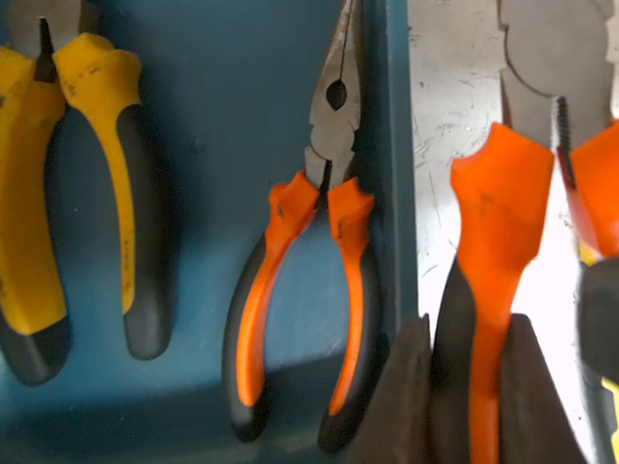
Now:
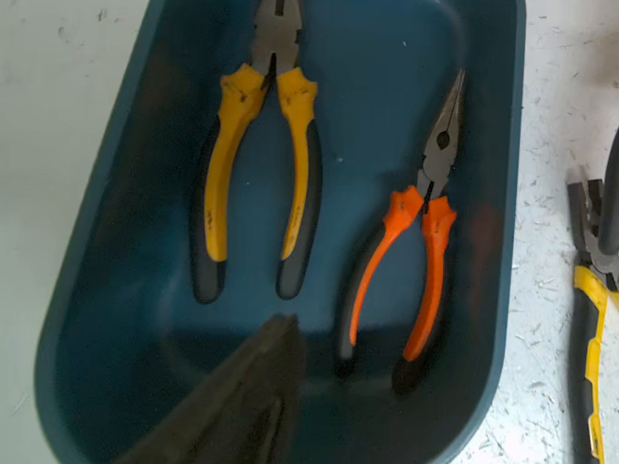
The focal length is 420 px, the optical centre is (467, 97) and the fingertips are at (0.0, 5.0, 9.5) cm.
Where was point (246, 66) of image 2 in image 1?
[2, 50]
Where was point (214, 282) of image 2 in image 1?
[38, 360]
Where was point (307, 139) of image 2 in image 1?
[121, 137]
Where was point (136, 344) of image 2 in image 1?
out of view
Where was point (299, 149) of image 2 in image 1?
[112, 156]
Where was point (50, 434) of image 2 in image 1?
out of view
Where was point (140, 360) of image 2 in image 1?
out of view
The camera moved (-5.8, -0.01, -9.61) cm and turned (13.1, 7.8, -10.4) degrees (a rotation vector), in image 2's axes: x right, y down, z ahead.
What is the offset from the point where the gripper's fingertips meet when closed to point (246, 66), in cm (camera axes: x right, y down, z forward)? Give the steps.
Same point in image 1: (2, 50)
Lens distortion: small
With the camera's turn undone = (2, 50) rotated by (-13.1, -7.8, 10.4) degrees = (-122, 44)
Disparity in x = -122 - 246 = -368 px
Pixels from centre = -122 - 467 = -589 px
Depth = (focal length * move right - pixels from centre * move ahead) / disparity = (420 * (-5.8) - (-589) * (-9.61)) / (-368) = (-2436 - 5660.29) / (-368) = -8096.29 / (-368) = 22.0 cm
Right of the camera = (x - centre x) * depth / focal length = (246 - 467) * 22.0 / 420 = -11.6 cm
Down from the camera = (y - centre y) * depth / focal length = (66 - 97) * 22.0 / 420 = -1.6 cm
From the fingertips = (right, down, depth) - fingertips = (-11.6, -1.6, 22.0) - (0.0, 5.0, 9.5) = (-11.6, -6.6, 12.5) cm
If I closed now, would that point be between the fingertips? no
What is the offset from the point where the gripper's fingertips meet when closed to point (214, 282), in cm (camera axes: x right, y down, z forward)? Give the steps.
Same point in image 1: (38, 360)
Lens distortion: small
With the camera's turn undone = (38, 360) rotated by (-13.1, -7.8, 10.4) degrees = (-283, 465)
Disparity in x = -283 - 214 = -497 px
Pixels from centre = -283 - 467 = -750 px
Depth = (focal length * move right - pixels from centre * move ahead) / disparity = (420 * (-5.8) - (-750) * (-9.61)) / (-497) = (-2436 - 7207.5) / (-497) = -9643.5 / (-497) = 19.4 cm
Right of the camera: about -11.7 cm
Down from the camera: about 8.0 cm
From the fingertips = (right, down, depth) - fingertips = (-11.7, 8.0, 19.4) - (0.0, 5.0, 9.5) = (-11.7, 3.0, 9.9) cm
If I closed now, would that point be between the fingertips? no
